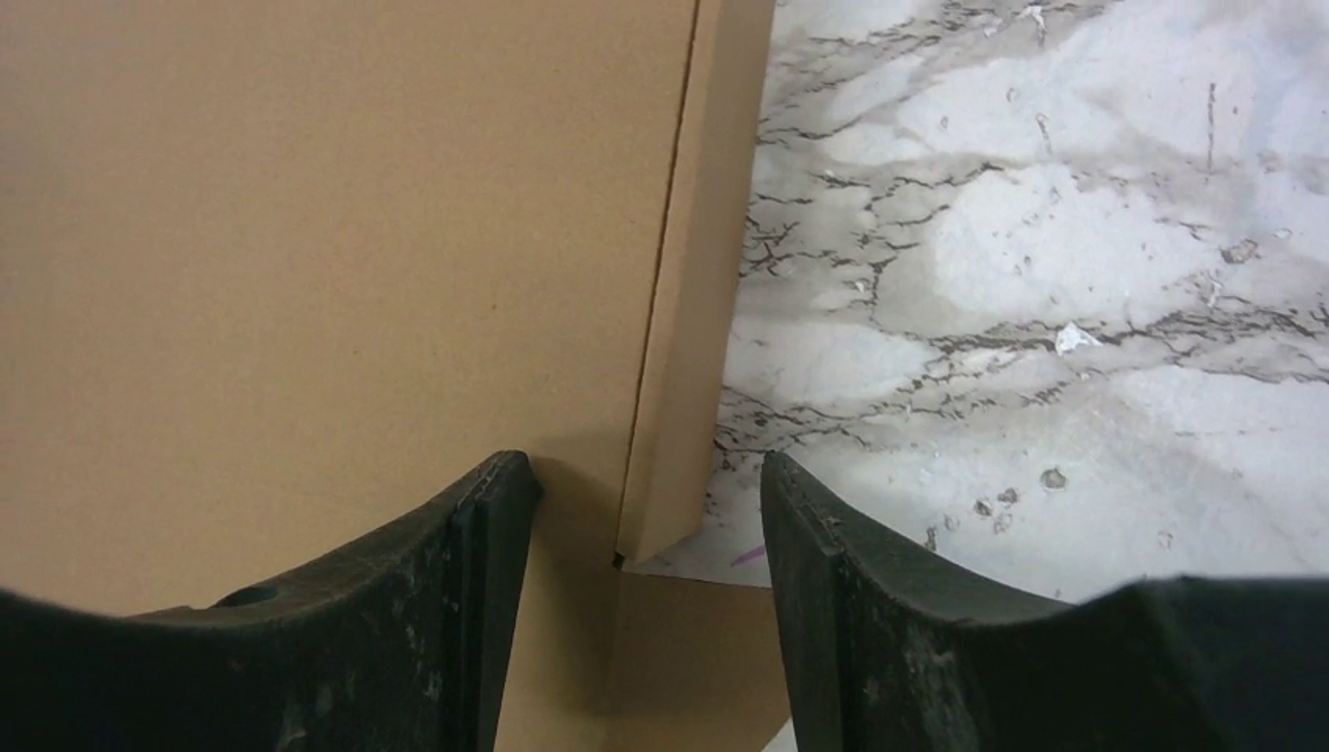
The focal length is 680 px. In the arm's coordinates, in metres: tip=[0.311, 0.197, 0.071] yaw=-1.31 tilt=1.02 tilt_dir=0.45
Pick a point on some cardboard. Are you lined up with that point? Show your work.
Cardboard: pixel (372, 212)
Spot straight below the gripper: (644, 466)
Offset right in the picture ~ -0.067 m
Offset up in the picture ~ 0.062 m
Picture right, in the arm's axes = (cos(yaw), sin(yaw)) = (cos(-1.31), sin(-1.31)) = (0.258, -0.966)
Picture up, in the arm's axes = (-sin(yaw), cos(yaw)) = (0.966, 0.258)
Move = offset right * picture right + offset up * picture up = -0.067 * (0.258, -0.966) + 0.062 * (0.966, 0.258) = (0.043, 0.081) m
Goal = tip + move = (0.311, 0.197) + (0.043, 0.081) = (0.354, 0.278) m
Length of the move = sqrt(0.043**2 + 0.081**2) = 0.092 m
Lined up (within 0.02 m)? 0.092 >= 0.02, so no
